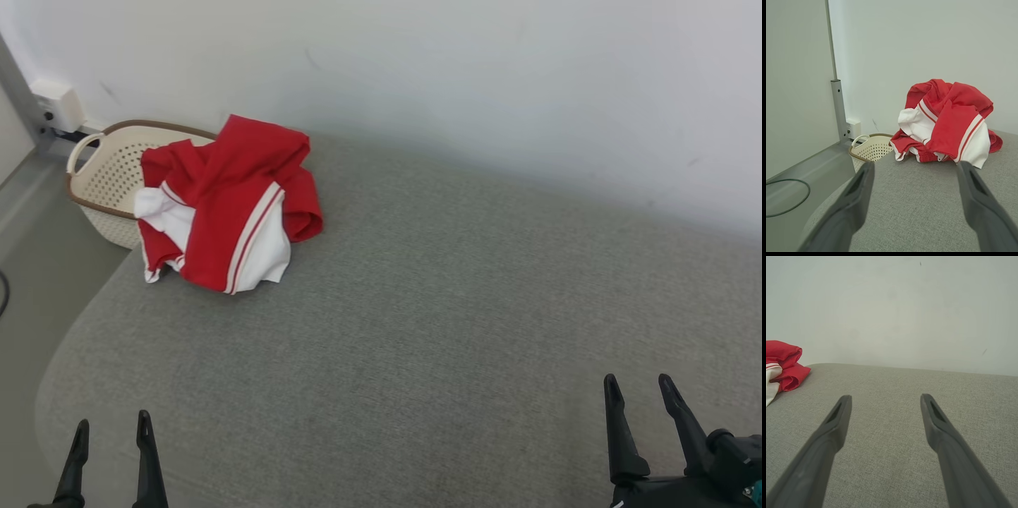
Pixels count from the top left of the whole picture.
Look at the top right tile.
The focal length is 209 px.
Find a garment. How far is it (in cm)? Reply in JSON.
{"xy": [944, 123], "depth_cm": 32.2}
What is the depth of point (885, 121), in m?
0.91
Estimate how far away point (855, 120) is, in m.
0.98
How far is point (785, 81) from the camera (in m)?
0.68
